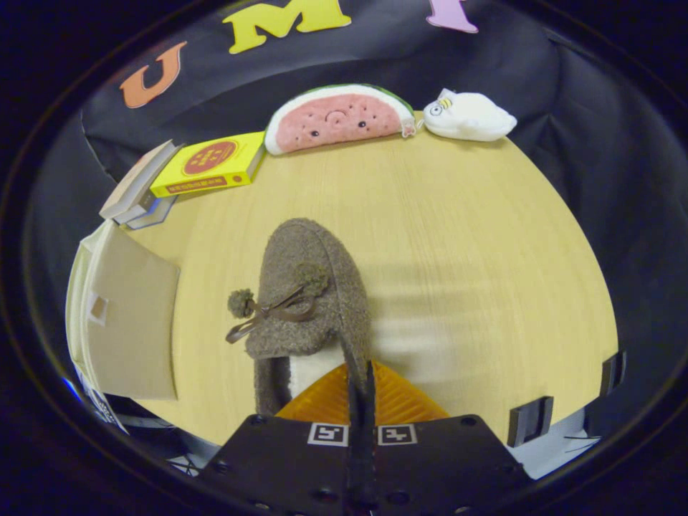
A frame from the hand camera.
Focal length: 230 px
Which one's nearer, the surface at (374, 418) or the surface at (253, 208)? Answer: surface at (374, 418)
If I'm looking through this camera, how far away is the surface at (251, 368) (inches)? Number only. Answer: 8.9
Work out how far the surface at (208, 201) is from the surface at (453, 160). Answer in inches. Number only. Answer: 19.8
How distant is the surface at (489, 259) from the surface at (433, 187) (inches)? Number only. Answer: 6.5
Please report the distance between the lens and the surface at (453, 160). Answer in inches. Number only. Answer: 14.5
Work out how far the surface at (208, 201) is from the camera's viewpoint. Answer in inches. Number only. Answer: 16.4
